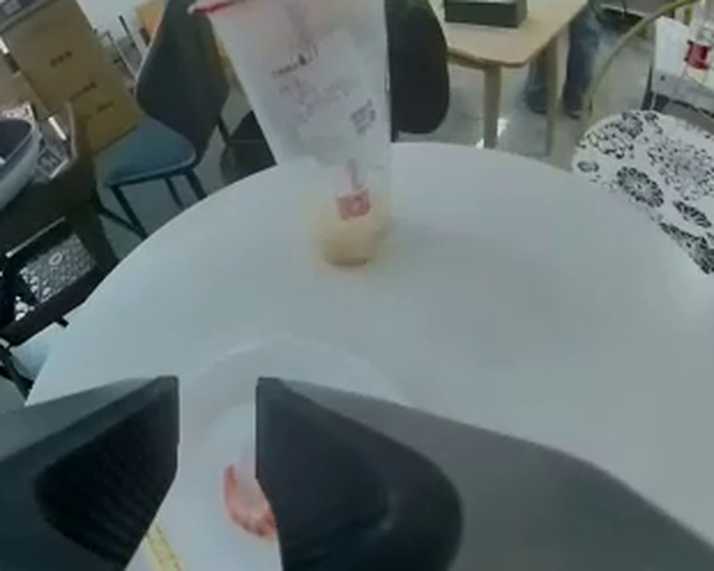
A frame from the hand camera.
[INFO] point (x=491, y=104) depth (from camera): 1.01 meters
[INFO] the white plate at (x=213, y=443) or point (x=51, y=49) farther away: Point (x=51, y=49)
[INFO] point (x=190, y=341) vs point (x=196, y=420) closest: Point (x=196, y=420)
